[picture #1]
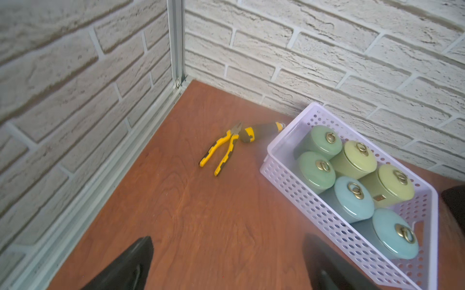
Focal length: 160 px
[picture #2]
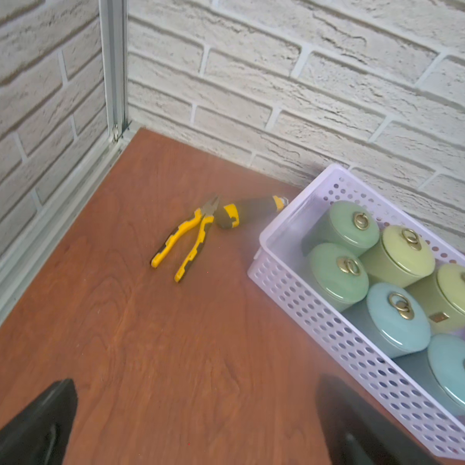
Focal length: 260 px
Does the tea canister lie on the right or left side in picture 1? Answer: Right
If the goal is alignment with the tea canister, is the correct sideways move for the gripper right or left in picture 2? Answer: Right
